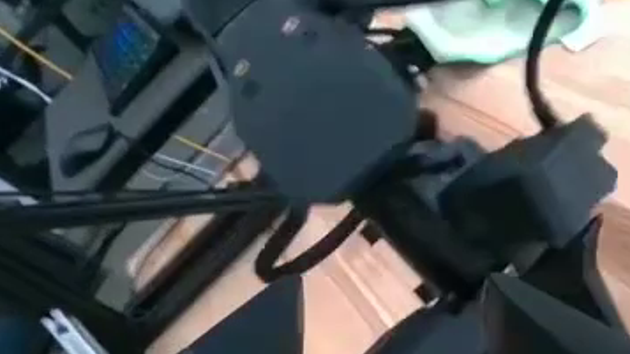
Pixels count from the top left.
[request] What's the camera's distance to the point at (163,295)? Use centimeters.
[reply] Looks like 62.4cm.
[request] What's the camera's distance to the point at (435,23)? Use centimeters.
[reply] Looks like 57.9cm.
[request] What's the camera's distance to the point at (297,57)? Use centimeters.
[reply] Looks like 21.4cm.
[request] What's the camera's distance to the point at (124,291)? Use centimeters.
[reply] Looks like 64.3cm.
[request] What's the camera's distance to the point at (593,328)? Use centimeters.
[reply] Looks like 7.7cm.
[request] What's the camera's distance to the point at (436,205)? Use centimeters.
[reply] Looks like 22.5cm.
